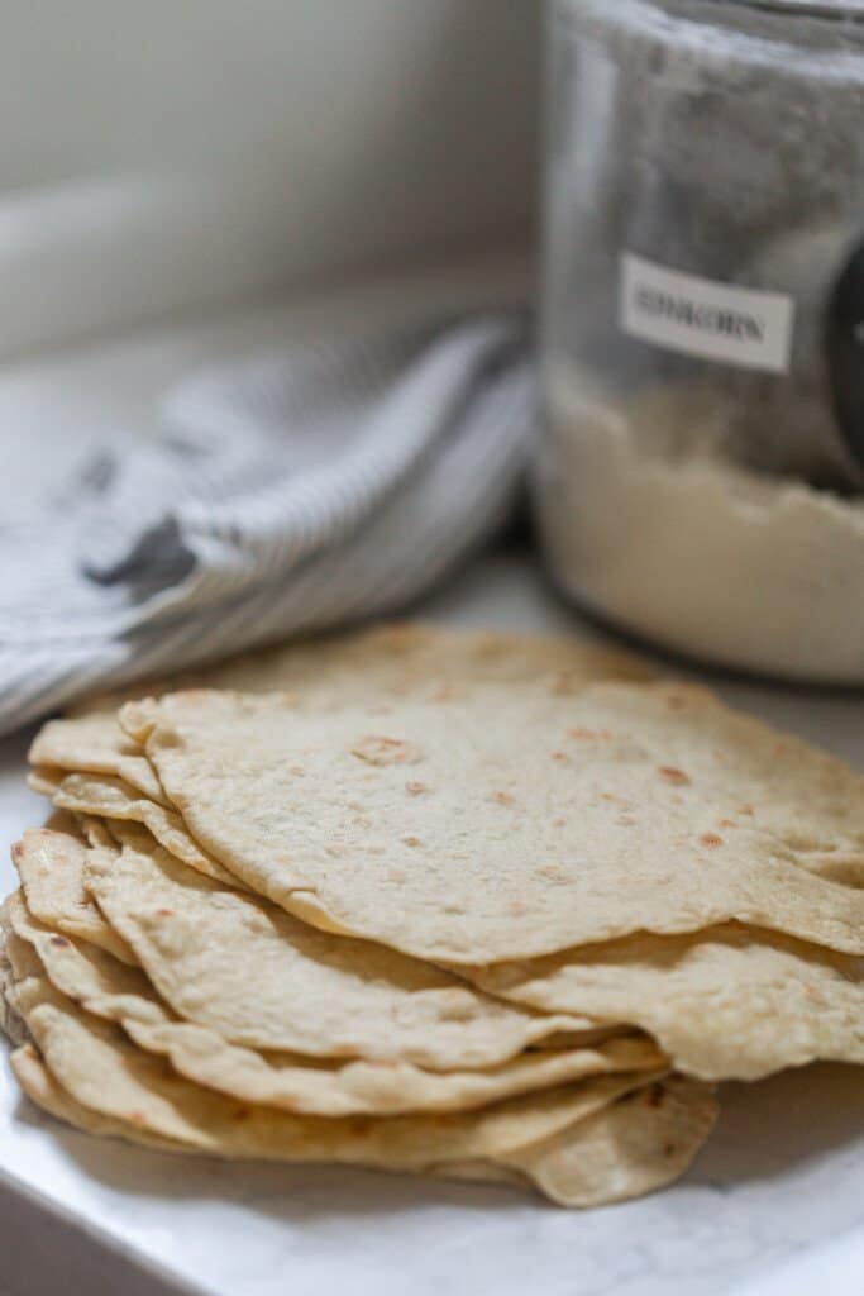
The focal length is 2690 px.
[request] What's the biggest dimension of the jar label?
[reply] 5.4cm
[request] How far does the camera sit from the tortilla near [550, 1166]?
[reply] 65.6cm
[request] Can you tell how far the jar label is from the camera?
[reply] 82.0cm
